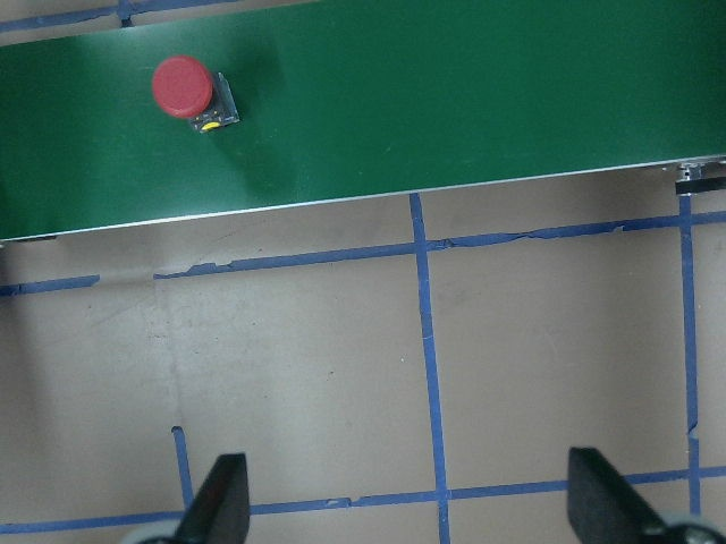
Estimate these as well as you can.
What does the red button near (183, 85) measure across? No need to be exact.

around 40 mm

